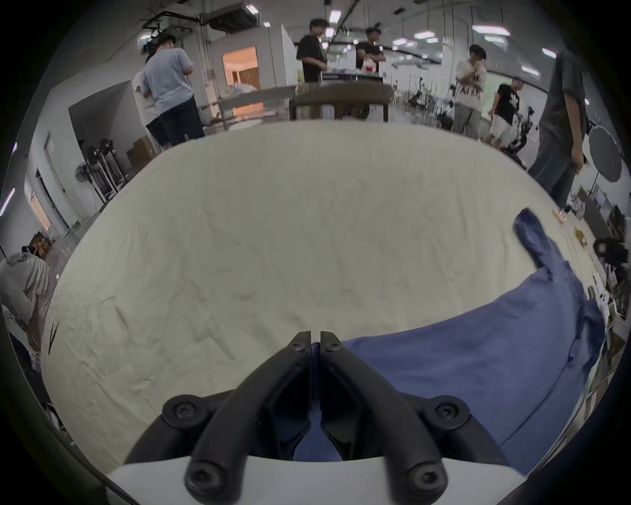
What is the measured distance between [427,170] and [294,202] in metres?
0.32

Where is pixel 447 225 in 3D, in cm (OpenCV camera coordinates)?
(20.3, -4.3, 24.0)

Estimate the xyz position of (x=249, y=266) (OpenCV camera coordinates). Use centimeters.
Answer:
(-7.7, 1.5, 20.7)

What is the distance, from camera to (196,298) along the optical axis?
181mm

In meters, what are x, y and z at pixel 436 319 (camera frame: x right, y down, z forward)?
(0.125, 0.069, 0.160)

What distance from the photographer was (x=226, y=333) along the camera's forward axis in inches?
6.27

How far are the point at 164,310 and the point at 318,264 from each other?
0.645 feet

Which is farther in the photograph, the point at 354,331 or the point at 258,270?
the point at 258,270

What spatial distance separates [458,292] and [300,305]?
0.18 m

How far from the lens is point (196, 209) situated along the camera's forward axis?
0.28m

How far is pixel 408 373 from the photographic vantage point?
0.10m

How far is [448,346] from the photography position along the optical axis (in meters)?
0.11

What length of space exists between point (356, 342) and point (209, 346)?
0.461 feet

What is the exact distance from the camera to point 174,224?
10.39 inches

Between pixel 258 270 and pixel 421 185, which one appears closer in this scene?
pixel 258 270

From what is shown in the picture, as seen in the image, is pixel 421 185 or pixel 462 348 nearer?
pixel 462 348

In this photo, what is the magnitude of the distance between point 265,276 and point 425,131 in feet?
2.89

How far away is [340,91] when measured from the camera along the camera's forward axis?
70.0cm

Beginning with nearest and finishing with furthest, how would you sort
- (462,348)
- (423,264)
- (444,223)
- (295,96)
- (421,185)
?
1. (462,348)
2. (423,264)
3. (444,223)
4. (421,185)
5. (295,96)

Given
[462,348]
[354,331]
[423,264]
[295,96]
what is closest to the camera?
[462,348]

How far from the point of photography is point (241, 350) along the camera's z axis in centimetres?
15.0

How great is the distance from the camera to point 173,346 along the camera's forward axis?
0.14 m

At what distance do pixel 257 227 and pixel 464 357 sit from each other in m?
0.27
